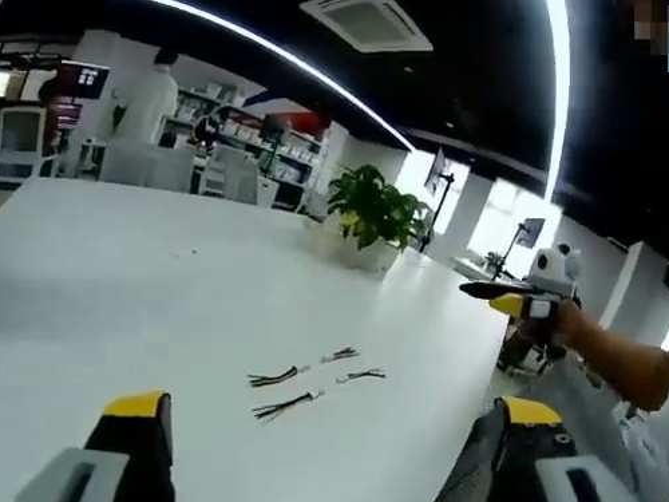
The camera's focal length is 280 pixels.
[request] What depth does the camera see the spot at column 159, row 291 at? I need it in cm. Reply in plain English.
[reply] The distance from the camera to the spot at column 159, row 291 is 36.9cm.
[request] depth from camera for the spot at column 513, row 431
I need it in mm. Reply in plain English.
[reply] The spot at column 513, row 431 sits 64mm from the camera.
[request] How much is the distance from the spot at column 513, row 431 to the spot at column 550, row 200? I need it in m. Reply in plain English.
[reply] The spot at column 513, row 431 and the spot at column 550, row 200 are 5.673m apart.
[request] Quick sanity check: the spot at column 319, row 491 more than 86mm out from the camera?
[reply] Yep
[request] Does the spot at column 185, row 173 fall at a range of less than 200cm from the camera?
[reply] Yep
